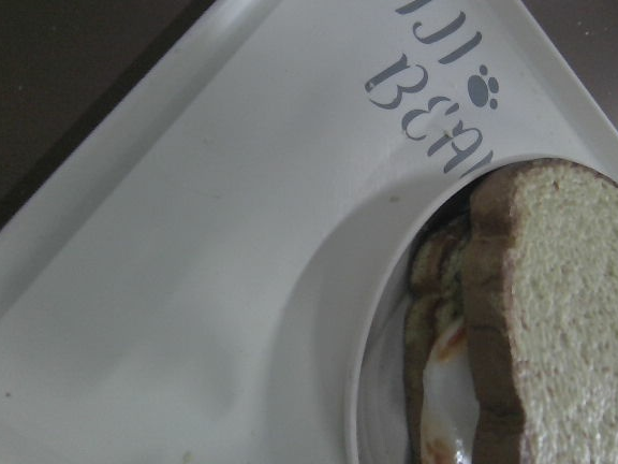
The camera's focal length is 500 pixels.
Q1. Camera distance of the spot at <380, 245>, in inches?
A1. 8.1

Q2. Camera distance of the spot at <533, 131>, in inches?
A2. 9.7

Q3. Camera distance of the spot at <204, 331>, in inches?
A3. 7.0

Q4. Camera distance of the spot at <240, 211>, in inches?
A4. 7.2

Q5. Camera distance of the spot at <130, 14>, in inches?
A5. 6.6

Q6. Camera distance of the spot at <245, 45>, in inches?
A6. 7.2

